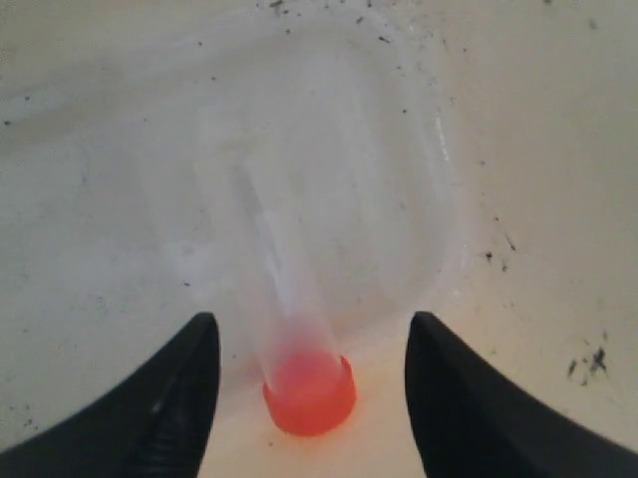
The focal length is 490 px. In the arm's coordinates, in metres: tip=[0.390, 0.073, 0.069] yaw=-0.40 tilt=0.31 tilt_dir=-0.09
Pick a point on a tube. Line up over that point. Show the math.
Tube: pixel (298, 339)
Where the gripper would land: (260, 257)
Offset right in the image ≈ 0.015 m
Offset up in the image ≈ -0.035 m
Image right, in the arm's axes = (cos(yaw), sin(yaw)) = (cos(-0.40), sin(-0.40)) = (0.921, -0.389)
Image up, in the arm's axes = (-sin(yaw), cos(yaw)) = (0.389, 0.921)
Move = offset right * image right + offset up * image up = 0.015 * (0.921, -0.389) + (-0.035) * (0.389, 0.921) = (0.000, -0.038) m
Goal = tip + move = (0.390, 0.073) + (0.000, -0.038) = (0.390, 0.035) m
Distance to move = sqrt(0.000^2 + (-0.038)^2) = 0.038 m
Lined up before moving (within 0.02 m)? 0.038 >= 0.02, so no
